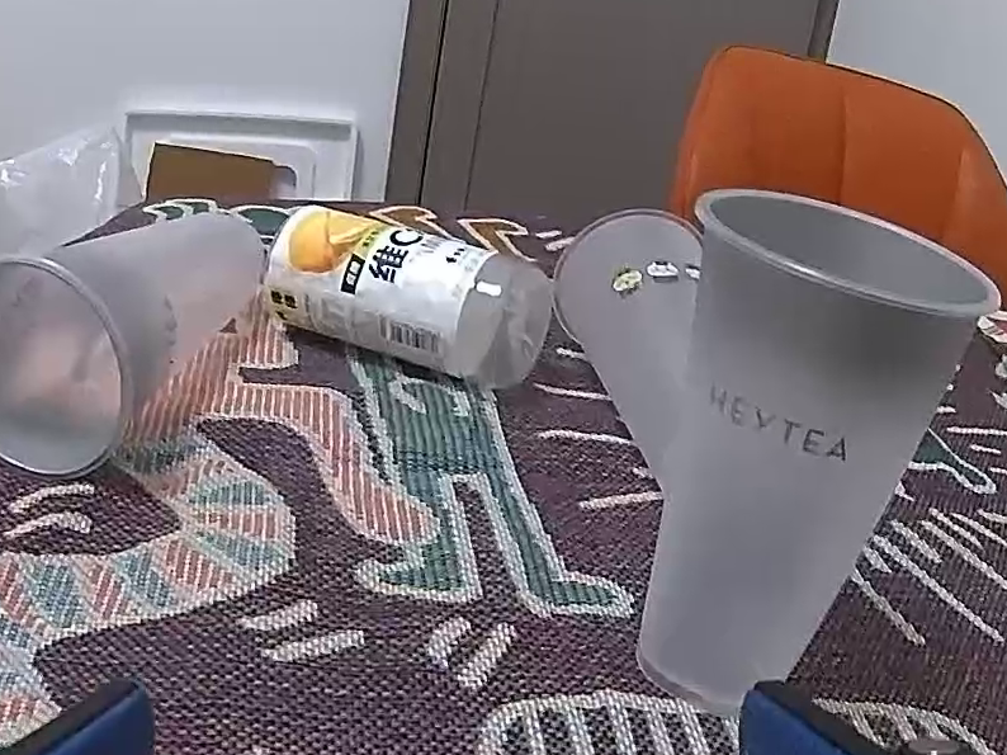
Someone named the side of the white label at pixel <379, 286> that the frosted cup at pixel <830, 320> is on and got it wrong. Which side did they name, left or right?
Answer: left
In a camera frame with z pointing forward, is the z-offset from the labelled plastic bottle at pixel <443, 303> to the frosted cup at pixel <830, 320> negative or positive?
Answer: negative
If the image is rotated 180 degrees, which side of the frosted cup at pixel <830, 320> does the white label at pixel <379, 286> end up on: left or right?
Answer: right
